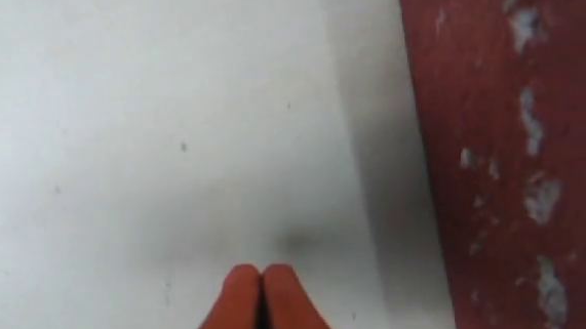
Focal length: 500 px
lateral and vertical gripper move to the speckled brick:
Right by 1.7 in, up by 2.1 in
